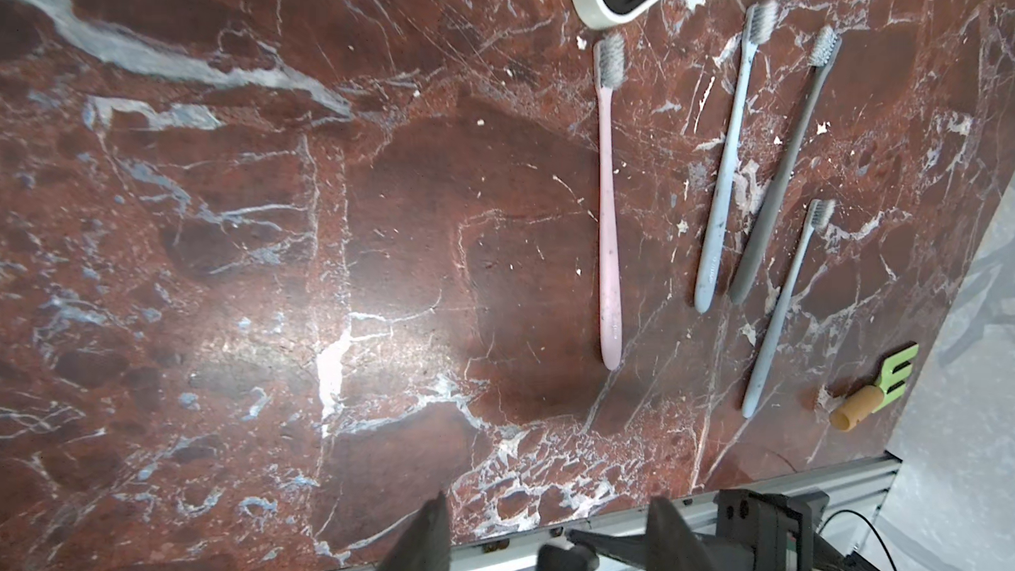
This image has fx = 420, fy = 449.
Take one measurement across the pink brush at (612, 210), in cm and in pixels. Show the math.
Actual span ~ 18.4 cm
Opposite edges: (609, 35), (615, 369)
Apparent span = sqrt((615 - 609)**2 + (369 - 35)**2) = 334 px
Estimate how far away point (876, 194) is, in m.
0.38
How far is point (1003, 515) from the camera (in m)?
0.55
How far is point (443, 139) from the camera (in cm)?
19.5
